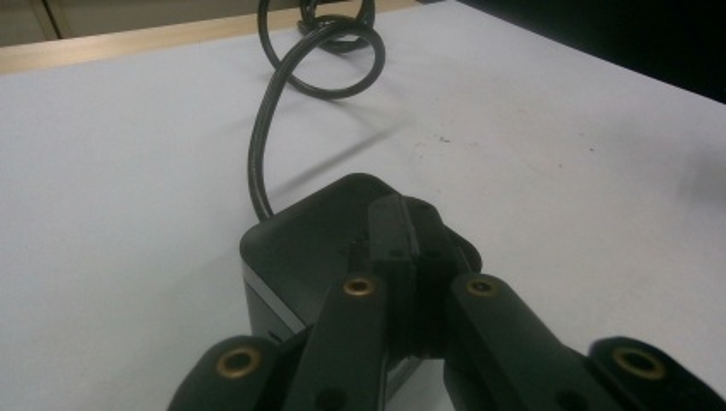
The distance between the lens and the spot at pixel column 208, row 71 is 29 centimetres.
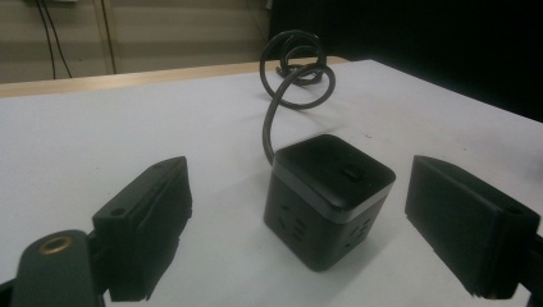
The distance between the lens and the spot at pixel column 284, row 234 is 18 centimetres.
